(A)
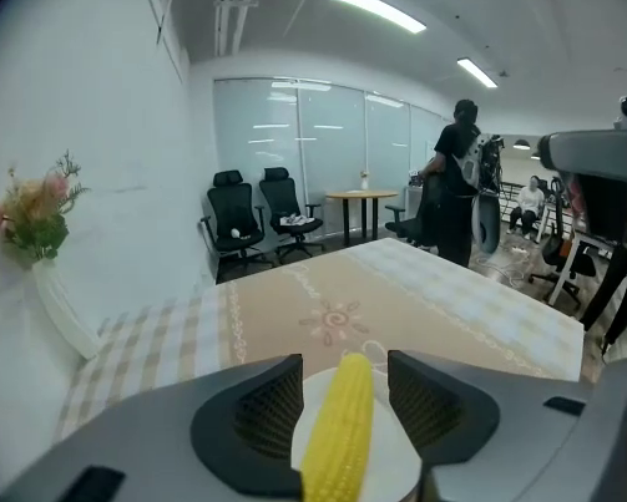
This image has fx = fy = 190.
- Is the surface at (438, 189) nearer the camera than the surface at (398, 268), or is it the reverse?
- The surface at (398, 268).
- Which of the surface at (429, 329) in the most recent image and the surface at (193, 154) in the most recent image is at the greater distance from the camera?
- The surface at (193, 154) in the most recent image.
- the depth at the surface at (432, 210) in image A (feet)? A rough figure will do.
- Around 4 feet.
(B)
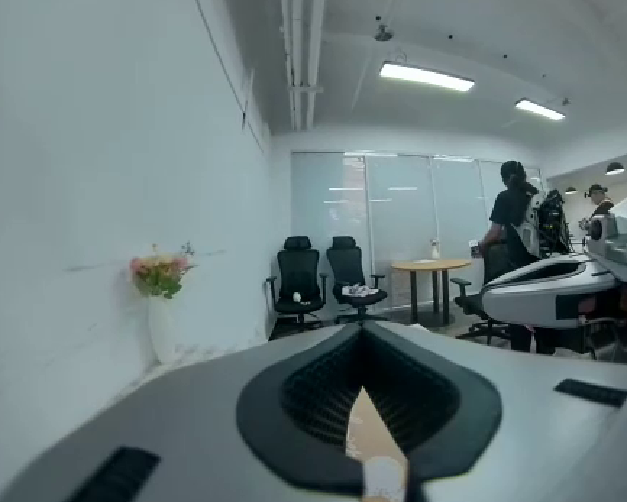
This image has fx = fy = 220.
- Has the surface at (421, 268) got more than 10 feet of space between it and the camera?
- Nope.
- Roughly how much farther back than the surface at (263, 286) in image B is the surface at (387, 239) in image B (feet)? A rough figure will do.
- Around 2 feet.
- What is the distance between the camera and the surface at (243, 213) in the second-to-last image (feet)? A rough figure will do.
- Around 7 feet.
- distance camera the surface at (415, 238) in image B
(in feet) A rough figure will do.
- Around 9 feet.
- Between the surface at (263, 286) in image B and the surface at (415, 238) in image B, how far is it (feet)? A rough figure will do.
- Around 7 feet.
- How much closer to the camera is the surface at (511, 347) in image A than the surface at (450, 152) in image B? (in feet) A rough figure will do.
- 9 feet.
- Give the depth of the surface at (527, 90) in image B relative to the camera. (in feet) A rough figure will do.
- Around 6 feet.
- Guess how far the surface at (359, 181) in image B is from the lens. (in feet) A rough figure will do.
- Around 9 feet.
